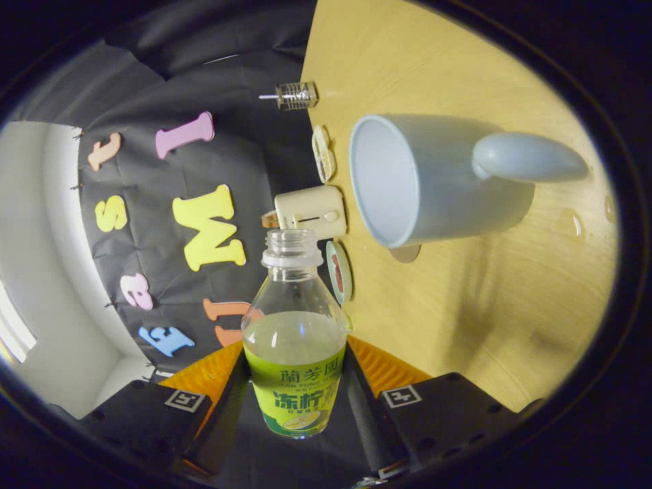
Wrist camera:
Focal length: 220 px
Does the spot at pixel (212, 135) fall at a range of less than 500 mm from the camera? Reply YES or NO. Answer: NO.
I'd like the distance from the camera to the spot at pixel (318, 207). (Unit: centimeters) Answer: 45.1 cm.
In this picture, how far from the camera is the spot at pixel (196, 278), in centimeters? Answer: 80.2 cm.
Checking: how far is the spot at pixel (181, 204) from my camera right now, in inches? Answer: 28.1 in.
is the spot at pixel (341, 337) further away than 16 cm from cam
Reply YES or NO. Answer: NO.
